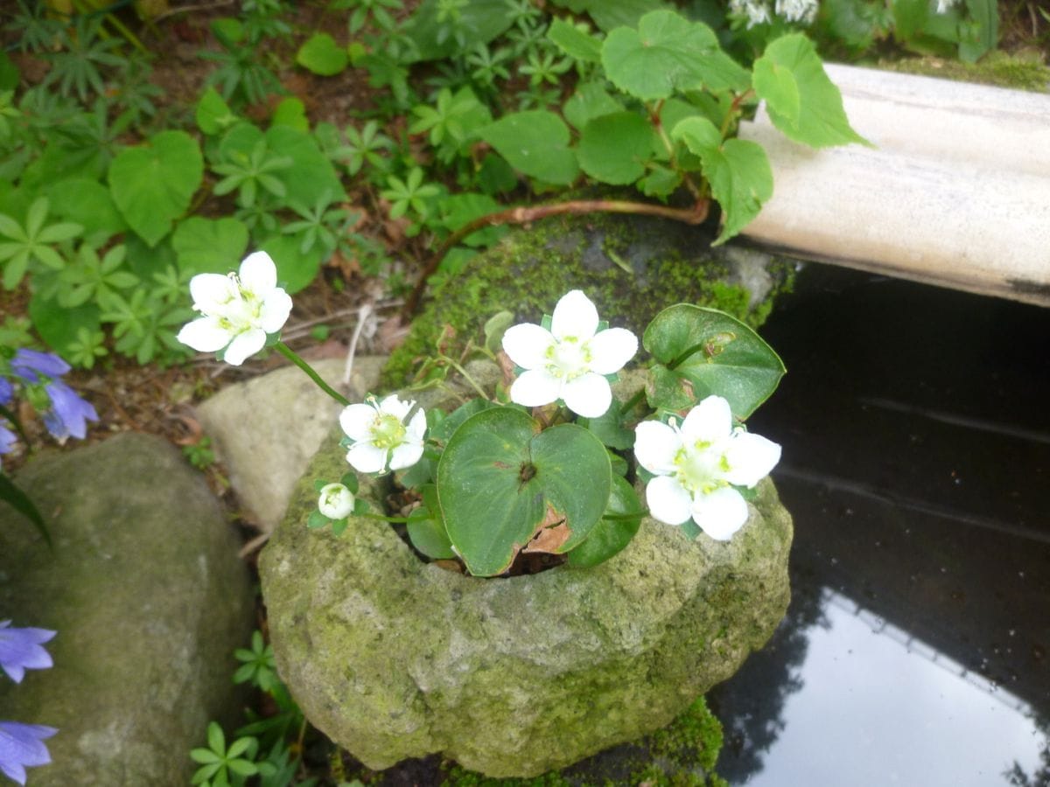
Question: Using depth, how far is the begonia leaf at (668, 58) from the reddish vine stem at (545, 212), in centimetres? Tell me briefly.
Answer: Around 6.2 centimetres.

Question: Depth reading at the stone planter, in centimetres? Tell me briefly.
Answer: Roughly 25.9 centimetres from the viewpoint.

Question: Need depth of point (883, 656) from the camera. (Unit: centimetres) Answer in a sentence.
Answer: Point (883, 656) sits about 33.5 centimetres away.

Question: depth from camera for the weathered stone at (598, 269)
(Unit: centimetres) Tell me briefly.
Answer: Somewhere near 34.2 centimetres.

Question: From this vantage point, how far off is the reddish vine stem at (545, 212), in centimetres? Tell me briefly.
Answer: Estimated at 34.8 centimetres.

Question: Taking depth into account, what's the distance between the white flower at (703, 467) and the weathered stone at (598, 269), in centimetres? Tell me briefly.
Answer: About 14.1 centimetres apart.

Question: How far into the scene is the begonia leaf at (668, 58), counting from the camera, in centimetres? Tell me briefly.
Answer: Looks like 32.4 centimetres.

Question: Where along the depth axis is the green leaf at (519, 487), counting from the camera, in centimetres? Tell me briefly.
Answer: Looks like 23.8 centimetres.

